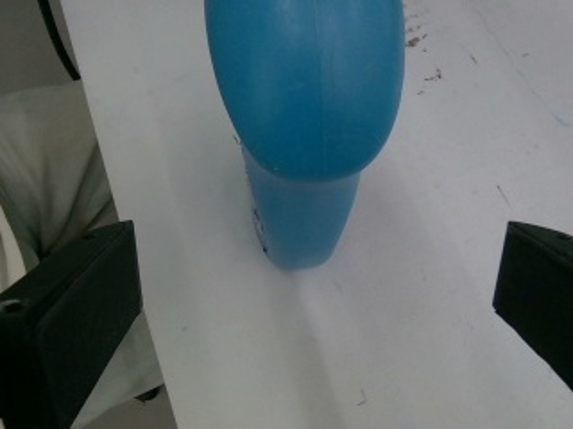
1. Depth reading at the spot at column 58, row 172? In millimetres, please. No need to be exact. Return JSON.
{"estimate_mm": 419}
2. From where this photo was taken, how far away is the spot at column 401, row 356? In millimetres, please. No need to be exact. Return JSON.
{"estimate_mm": 225}
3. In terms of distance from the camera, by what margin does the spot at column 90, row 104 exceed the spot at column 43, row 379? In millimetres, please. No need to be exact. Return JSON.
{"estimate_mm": 220}
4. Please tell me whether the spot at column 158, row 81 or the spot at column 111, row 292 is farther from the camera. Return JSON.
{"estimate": "spot at column 158, row 81"}
